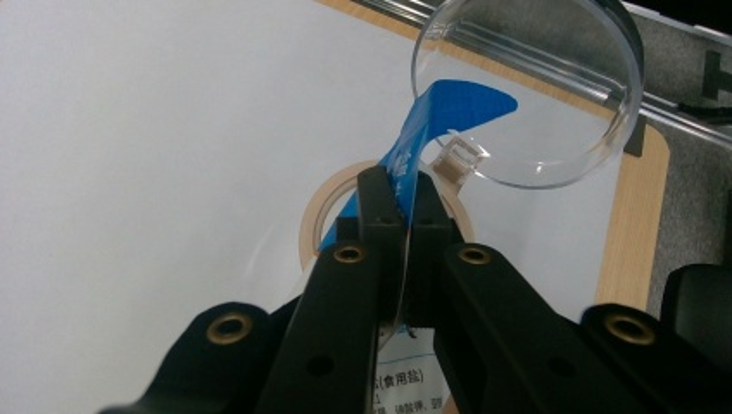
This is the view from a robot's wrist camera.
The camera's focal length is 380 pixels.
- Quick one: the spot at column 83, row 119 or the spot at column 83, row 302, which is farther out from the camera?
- Farther: the spot at column 83, row 119
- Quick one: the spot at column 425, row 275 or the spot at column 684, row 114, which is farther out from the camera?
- Farther: the spot at column 684, row 114
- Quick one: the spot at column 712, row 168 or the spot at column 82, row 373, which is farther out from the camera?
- Farther: the spot at column 712, row 168
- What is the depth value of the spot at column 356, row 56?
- Maybe 31.0cm.
